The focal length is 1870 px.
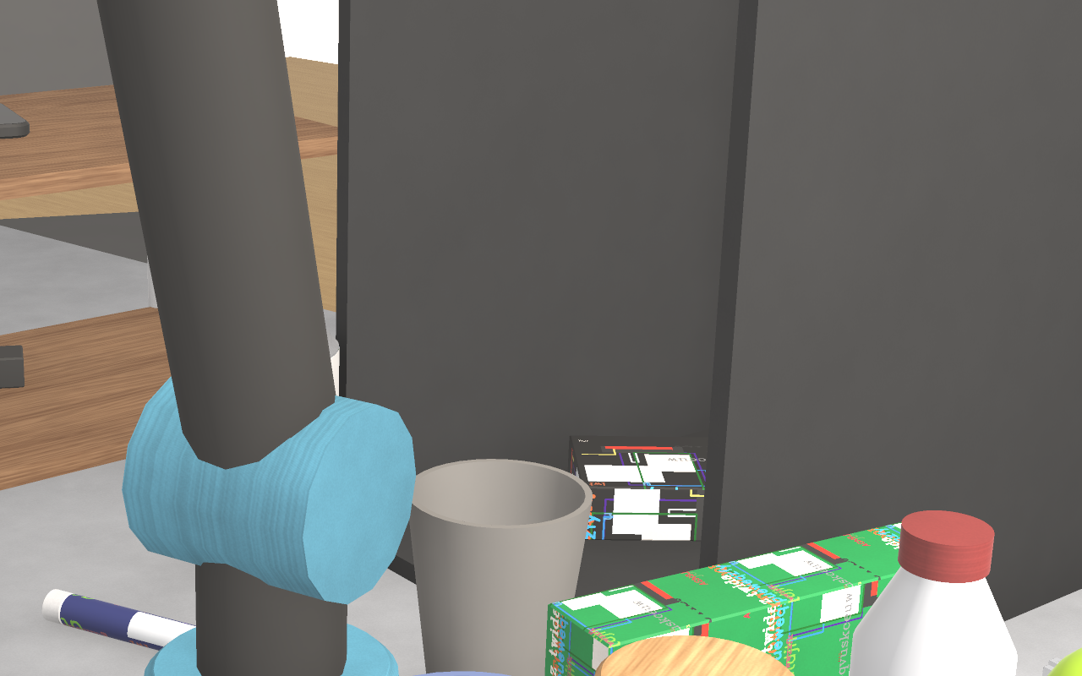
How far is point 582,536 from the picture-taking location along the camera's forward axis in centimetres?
74.6

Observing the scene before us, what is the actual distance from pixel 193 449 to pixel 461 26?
0.989 ft

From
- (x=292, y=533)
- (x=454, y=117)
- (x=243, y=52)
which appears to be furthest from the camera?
(x=454, y=117)

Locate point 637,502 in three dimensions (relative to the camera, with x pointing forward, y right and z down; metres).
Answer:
(0.917, 0.048, 0.081)

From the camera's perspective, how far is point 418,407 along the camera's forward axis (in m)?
0.937

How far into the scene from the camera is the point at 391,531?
711mm

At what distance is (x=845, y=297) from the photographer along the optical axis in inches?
28.94

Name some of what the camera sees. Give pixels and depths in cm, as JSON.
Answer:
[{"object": "box", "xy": [642, 486], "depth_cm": 91.7}]

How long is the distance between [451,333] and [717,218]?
0.625 feet

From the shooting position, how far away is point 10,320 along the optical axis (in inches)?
49.92

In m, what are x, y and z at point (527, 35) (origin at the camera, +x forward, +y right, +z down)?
(0.923, -0.007, -0.149)

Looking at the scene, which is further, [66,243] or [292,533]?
[66,243]

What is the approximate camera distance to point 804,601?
2.233ft

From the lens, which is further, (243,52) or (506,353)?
(506,353)

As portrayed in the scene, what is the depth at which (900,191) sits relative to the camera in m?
0.741

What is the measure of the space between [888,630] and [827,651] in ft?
0.283

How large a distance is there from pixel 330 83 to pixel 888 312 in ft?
19.207

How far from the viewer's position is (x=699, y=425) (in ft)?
3.546
